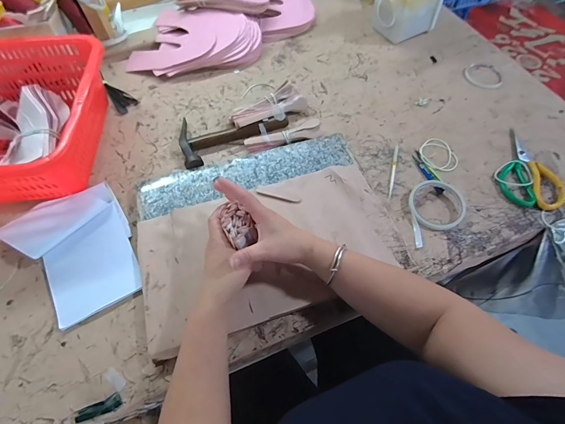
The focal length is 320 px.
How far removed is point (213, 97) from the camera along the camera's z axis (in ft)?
2.311

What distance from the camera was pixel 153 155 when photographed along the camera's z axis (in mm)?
625

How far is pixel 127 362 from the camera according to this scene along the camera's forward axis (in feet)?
1.425

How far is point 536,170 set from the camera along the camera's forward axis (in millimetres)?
572

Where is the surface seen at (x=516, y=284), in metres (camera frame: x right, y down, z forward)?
(0.455, 0.140, 0.615)

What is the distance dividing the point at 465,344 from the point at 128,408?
41.0 centimetres

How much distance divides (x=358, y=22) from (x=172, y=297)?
0.813 m

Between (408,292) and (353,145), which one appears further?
(353,145)

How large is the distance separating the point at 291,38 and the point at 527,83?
0.550 meters

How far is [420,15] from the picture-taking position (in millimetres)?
734

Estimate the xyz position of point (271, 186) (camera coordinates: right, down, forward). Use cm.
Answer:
(-1.9, -4.4, 55.2)

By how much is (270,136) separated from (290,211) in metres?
0.173

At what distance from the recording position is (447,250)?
0.508m

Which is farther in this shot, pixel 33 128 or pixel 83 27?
pixel 83 27

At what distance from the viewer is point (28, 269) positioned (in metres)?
0.505

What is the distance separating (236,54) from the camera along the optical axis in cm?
72.7

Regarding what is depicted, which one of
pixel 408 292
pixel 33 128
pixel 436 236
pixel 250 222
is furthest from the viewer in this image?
pixel 33 128

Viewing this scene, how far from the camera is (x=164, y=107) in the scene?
69.2 cm

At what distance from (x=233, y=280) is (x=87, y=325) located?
0.774 ft

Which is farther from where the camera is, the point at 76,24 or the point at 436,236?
the point at 76,24

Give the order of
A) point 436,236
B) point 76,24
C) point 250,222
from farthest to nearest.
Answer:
point 76,24 > point 436,236 > point 250,222

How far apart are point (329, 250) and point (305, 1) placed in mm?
725

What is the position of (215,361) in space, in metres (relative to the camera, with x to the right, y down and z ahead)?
(-0.083, 0.185, 0.394)
